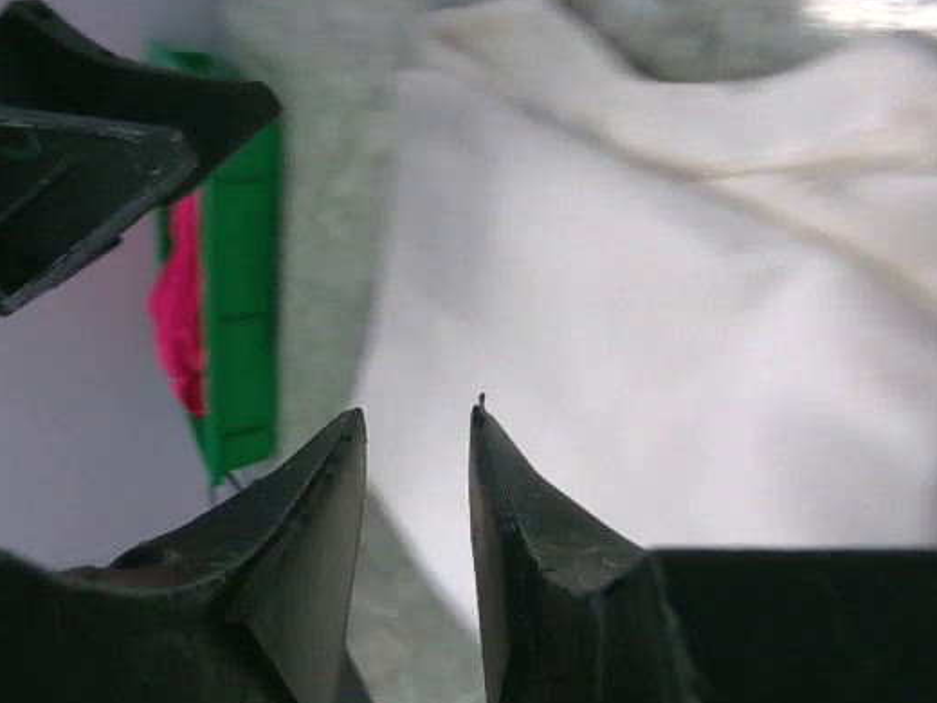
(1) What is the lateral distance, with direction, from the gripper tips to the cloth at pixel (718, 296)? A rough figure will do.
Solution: Right: 3 in.
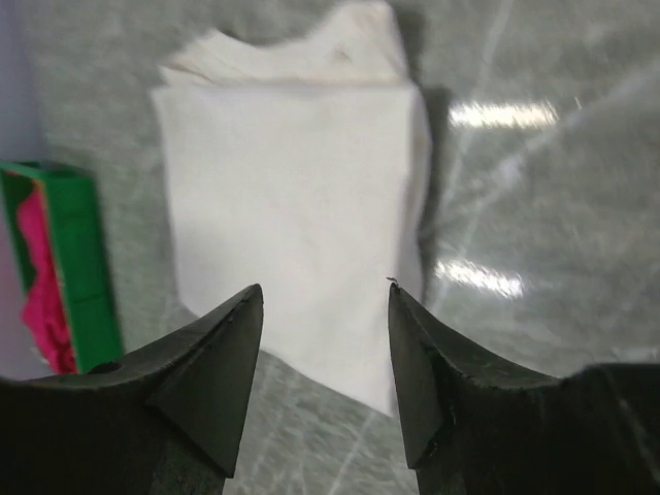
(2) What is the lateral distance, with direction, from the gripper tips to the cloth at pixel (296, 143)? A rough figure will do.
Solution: Left: 1 in.
